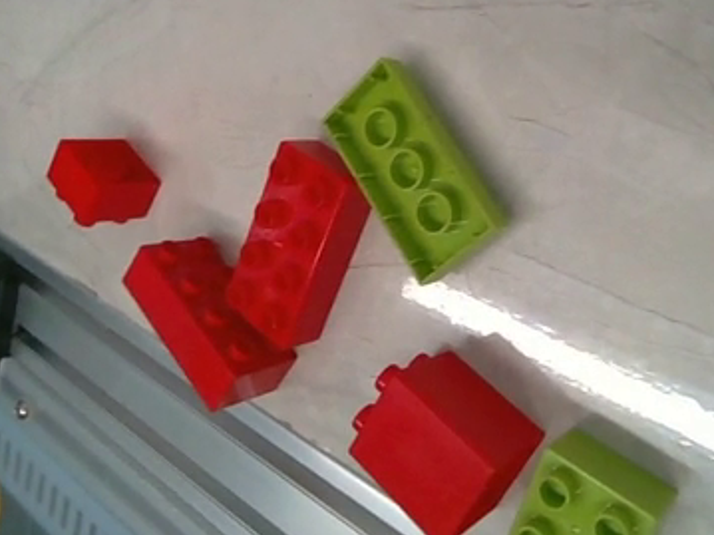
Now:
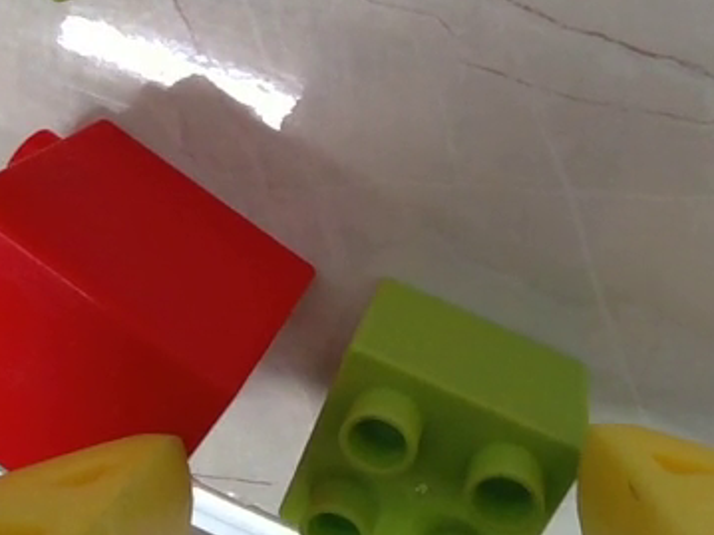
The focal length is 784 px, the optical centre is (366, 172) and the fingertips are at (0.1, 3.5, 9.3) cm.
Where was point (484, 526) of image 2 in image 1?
out of view
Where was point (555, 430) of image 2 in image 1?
[642, 509]
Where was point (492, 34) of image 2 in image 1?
[604, 308]
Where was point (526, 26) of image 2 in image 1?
[619, 305]
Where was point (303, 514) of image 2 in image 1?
[517, 531]
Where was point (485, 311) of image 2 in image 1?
[614, 449]
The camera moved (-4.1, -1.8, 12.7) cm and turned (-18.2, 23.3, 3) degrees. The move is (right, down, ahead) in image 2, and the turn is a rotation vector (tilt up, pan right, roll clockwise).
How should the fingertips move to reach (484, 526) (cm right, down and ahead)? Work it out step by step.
Match in image 1: out of view, so can't triangulate
Depth ≈ 9.6 cm
Right of the camera = (x − centre x) × depth ÷ focal length = (484 − 366) × 9.6 ÷ 784 = 1.4 cm
Down from the camera = (y − centre y) × depth ÷ focal length = (526 − 172) × 9.6 ÷ 784 = 4.3 cm
From the fingertips = (right, down, depth) − fingertips = (1.4, 4.3, 9.6) − (0.1, 3.5, 9.3) = (1.3, 0.8, 0.3) cm
Would the fingertips close on that exact spot? yes
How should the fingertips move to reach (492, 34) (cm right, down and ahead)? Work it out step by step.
Match in image 1: (604, 308)
Lens distortion: small
With the camera's turn undone = (604, 308) rotated by (18.2, -23.3, -3) degrees = (275, 49)
Shift in x = 275 − 492 = -217 px
Pixels from centre = 275 − 366 = -91 px
Depth = (focal length × move right − pixels from centre × move ahead) ÷ shift = (784 × (-4.1) − (-91) × 12.7) ÷ (-217) = (-3214.4 − (-1155.7)) ÷ (-217) = -2058.7 ÷ (-217) = 9.5 cm
Right of the camera = (x − centre x) × depth ÷ focal length = (492 − 366) × 9.5 ÷ 784 = 1.5 cm
Down from the camera = (y − centre y) × depth ÷ focal length = (34 − 172) × 9.5 ÷ 784 = -1.7 cm
From the fingertips = (right, down, depth) − fingertips = (1.5, -1.7, 9.5) − (0.1, 3.5, 9.3) = (1.4, -5.2, 0.2) cm
Would the fingertips close on that exact spot? no
